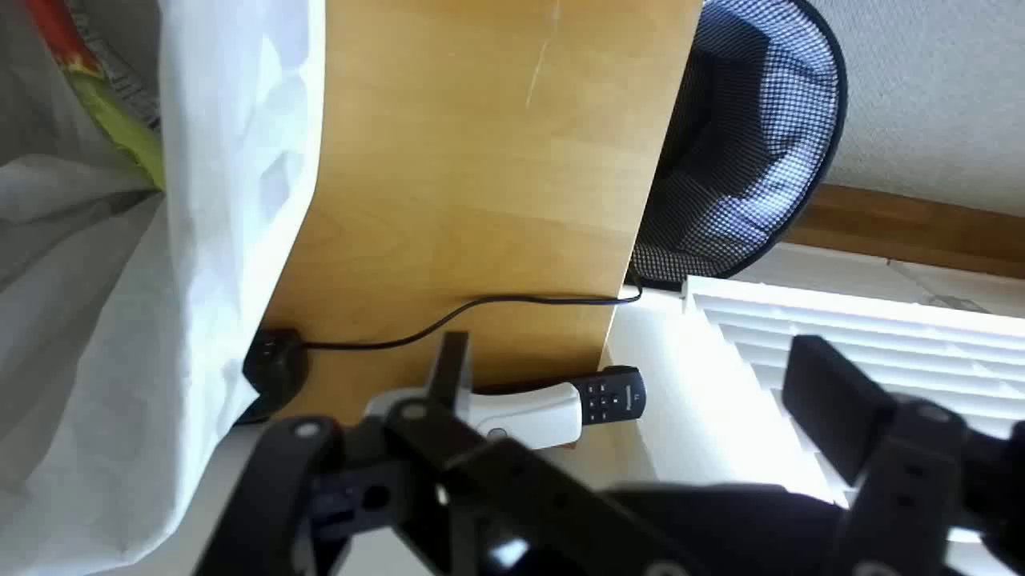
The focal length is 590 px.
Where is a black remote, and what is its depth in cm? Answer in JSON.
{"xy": [613, 397], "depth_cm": 49.9}
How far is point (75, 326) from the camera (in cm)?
23.0
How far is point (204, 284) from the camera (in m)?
0.14
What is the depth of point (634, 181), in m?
0.44
